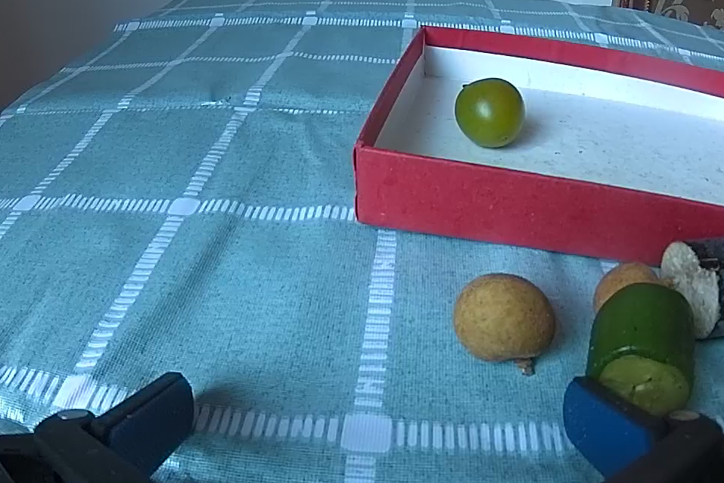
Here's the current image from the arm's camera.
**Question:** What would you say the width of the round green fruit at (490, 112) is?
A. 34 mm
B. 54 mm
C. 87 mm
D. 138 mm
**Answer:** A. 34 mm

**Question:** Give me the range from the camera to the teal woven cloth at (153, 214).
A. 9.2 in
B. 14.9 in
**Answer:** A. 9.2 in

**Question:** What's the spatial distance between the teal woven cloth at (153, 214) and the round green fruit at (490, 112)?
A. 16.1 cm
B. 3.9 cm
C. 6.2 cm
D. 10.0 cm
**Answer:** A. 16.1 cm

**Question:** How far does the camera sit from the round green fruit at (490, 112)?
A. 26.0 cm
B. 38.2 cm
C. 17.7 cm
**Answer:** A. 26.0 cm

